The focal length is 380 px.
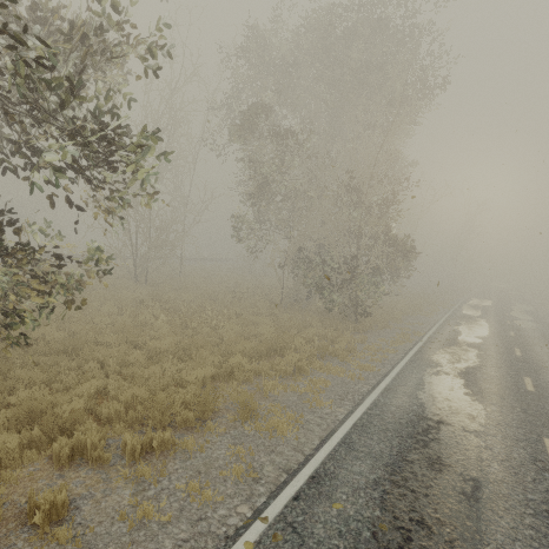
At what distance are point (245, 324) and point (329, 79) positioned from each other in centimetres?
1271

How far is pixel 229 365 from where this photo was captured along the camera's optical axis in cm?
942

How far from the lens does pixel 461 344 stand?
15855 millimetres

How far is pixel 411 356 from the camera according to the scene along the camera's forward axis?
1334 centimetres

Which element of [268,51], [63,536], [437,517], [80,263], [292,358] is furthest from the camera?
[268,51]

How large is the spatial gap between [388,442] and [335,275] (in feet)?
36.0

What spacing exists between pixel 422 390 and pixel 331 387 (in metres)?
2.40

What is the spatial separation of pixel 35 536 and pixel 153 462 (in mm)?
1852

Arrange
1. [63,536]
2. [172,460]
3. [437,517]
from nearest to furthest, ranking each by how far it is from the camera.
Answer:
[63,536] < [437,517] < [172,460]

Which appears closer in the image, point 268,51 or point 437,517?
point 437,517

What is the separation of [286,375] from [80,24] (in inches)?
340

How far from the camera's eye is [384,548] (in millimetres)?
4224

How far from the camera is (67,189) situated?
20.6ft

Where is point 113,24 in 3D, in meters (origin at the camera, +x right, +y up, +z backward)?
(-2.53, 3.92, -6.24)

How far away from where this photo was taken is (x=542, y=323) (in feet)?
84.1

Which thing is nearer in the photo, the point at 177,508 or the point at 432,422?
the point at 177,508

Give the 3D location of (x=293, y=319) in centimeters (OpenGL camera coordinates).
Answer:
(90, -211, -1706)

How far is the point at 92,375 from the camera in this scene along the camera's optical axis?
874 cm

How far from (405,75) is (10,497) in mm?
17781

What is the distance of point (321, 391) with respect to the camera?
369 inches

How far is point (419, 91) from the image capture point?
731 inches

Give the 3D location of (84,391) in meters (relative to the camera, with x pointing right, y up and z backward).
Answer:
(-3.81, -2.37, -7.53)
